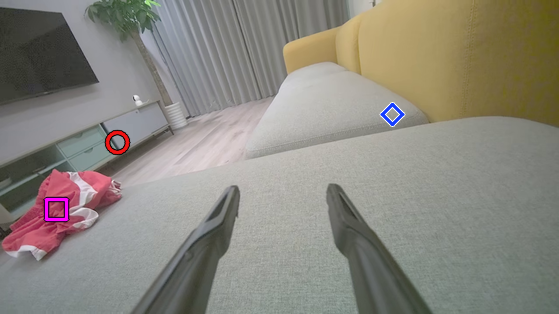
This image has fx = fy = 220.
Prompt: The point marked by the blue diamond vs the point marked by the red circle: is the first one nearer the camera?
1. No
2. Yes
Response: 2.

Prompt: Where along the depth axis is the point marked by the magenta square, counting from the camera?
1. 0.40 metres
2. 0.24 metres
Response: 1.

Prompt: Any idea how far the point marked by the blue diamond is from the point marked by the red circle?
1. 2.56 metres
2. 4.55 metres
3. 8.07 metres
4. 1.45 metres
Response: 1.

